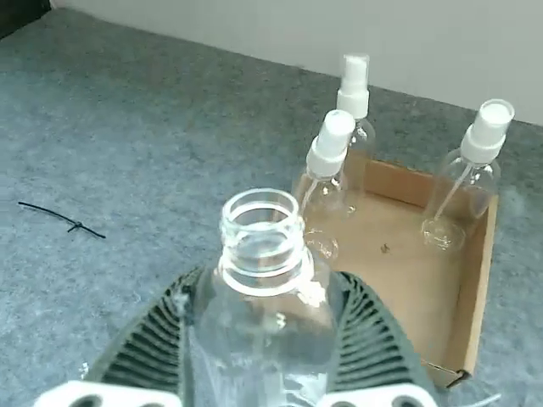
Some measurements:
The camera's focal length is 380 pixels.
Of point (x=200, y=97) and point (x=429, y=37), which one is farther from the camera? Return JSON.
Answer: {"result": "point (x=200, y=97)"}
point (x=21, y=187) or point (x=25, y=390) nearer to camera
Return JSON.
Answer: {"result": "point (x=25, y=390)"}
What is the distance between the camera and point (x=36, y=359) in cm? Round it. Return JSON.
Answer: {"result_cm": 29}
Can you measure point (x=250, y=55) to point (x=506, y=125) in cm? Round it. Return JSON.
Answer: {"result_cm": 39}
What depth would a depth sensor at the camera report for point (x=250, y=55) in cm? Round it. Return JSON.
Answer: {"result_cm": 53}
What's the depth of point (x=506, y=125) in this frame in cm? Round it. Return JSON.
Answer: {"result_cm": 21}
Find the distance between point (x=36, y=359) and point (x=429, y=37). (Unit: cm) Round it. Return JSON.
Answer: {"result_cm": 46}
